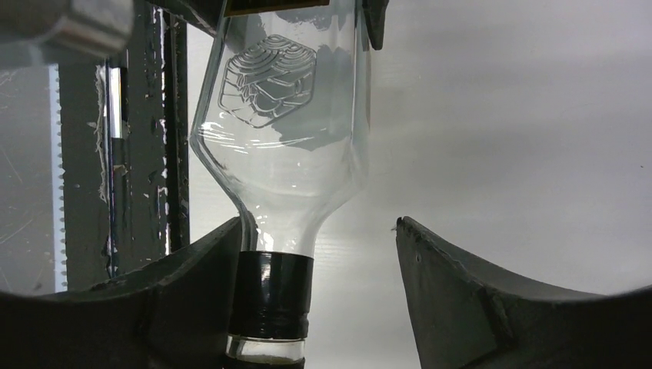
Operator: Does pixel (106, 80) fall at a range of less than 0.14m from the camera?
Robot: No.
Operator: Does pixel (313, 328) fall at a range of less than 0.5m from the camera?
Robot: Yes.
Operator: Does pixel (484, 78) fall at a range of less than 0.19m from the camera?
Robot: No.
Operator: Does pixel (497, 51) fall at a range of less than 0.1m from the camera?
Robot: No.
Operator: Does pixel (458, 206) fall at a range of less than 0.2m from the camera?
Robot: No.
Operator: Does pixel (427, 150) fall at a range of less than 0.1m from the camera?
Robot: No.
